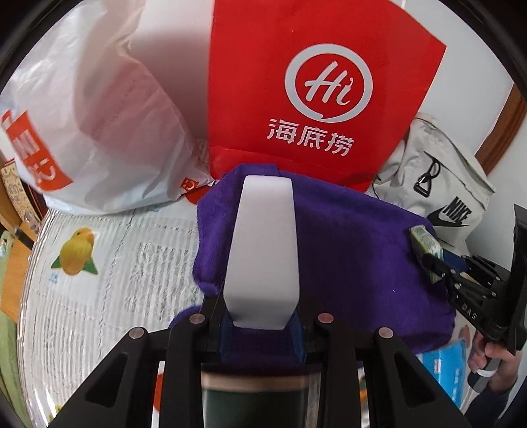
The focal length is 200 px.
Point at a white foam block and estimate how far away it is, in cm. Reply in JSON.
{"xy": [262, 287], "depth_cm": 7.8}
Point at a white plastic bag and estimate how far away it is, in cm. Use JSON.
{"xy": [130, 164], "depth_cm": 15.1}
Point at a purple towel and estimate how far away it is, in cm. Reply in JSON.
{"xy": [357, 265], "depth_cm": 22.9}
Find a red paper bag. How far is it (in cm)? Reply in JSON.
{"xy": [317, 88], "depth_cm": 14.9}
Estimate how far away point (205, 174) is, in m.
0.257
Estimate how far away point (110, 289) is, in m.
0.164
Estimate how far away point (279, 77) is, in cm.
14.4
